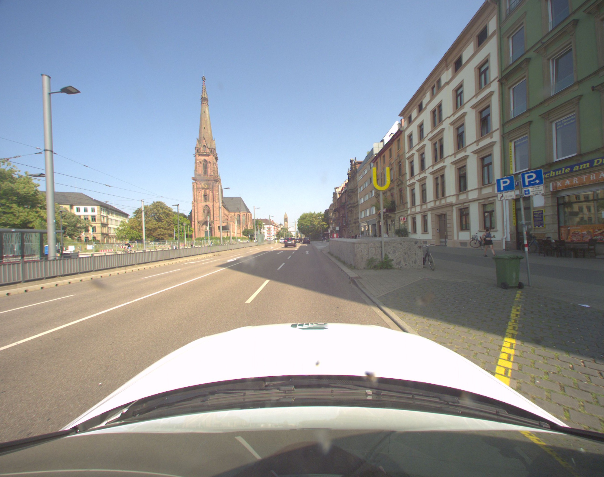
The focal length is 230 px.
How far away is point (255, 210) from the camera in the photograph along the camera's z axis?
1971 inches

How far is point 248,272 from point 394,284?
21.1 feet

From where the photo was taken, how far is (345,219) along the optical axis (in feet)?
242

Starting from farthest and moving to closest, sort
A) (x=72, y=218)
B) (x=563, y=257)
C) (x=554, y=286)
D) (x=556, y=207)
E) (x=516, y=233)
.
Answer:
(x=72, y=218) > (x=516, y=233) > (x=556, y=207) > (x=563, y=257) > (x=554, y=286)

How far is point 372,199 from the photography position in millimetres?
44376

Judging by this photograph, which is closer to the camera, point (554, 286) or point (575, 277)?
point (554, 286)

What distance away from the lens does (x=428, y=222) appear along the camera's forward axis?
2472 cm

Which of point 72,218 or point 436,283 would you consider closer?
point 436,283

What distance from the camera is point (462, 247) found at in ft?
63.4

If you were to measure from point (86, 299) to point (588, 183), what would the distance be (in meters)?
20.2

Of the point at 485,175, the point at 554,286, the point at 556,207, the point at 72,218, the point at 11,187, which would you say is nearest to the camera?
the point at 554,286

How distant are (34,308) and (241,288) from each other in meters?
5.04

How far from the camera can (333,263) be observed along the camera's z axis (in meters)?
13.5

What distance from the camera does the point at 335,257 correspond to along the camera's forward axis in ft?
52.0

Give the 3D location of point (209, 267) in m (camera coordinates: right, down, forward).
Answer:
(-5.73, 1.75, 13.36)

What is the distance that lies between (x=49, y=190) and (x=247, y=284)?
10330 millimetres

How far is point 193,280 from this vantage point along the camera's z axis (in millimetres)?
8554

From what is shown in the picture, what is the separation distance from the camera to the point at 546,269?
27.5 feet

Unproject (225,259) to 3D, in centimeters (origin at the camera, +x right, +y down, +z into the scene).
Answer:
(-680, 184, 1896)

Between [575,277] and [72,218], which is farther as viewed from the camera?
[72,218]

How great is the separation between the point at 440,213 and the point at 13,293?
91.8 feet

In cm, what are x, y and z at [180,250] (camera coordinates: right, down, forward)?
(-1108, 120, 1996)

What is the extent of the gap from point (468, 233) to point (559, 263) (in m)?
9.79
